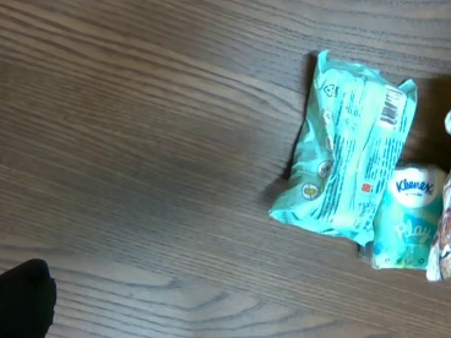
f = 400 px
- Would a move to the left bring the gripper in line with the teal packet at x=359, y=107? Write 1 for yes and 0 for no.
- 0
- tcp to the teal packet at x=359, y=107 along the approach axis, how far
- 0.182 metres
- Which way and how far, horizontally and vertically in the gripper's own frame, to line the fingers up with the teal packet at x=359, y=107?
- 0.074 metres to the right / 0.024 metres down
